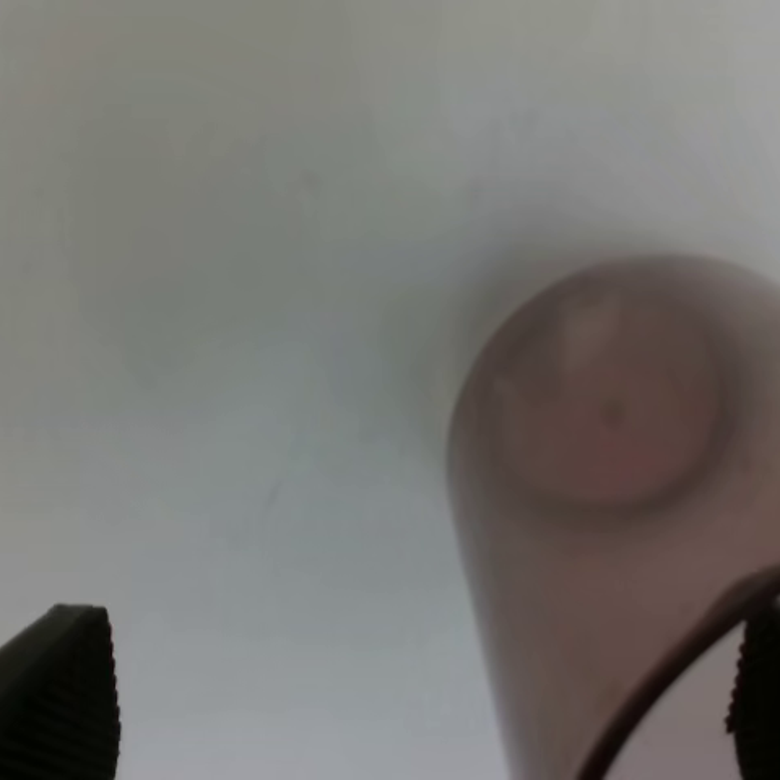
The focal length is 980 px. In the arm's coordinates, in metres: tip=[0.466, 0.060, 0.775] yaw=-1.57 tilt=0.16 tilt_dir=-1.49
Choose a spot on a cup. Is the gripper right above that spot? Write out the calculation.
Cup: pixel (637, 489)
Spot straight below the gripper: (375, 465)
Offset right in the image ≈ 0.046 m
Offset up in the image ≈ -0.007 m
Image right, in the arm's axes = (cos(yaw), sin(yaw)) = (cos(-1.57), sin(-1.57)) = (0.001, -1.000)
Image up, in the arm's axes = (-sin(yaw), cos(yaw)) = (1.000, 0.001)
Move = offset right * image right + offset up * image up = 0.046 * (0.001, -1.000) + (-0.007) * (1.000, 0.001) = (-0.007, -0.046) m
New position = tip + move = (0.466, 0.060) + (-0.007, -0.046) = (0.459, 0.014) m
Length of the move = sqrt((-0.007)^2 + (-0.046)^2) = 0.047 m
Lined up (within 0.02 m)? 0.047 >= 0.02, so no
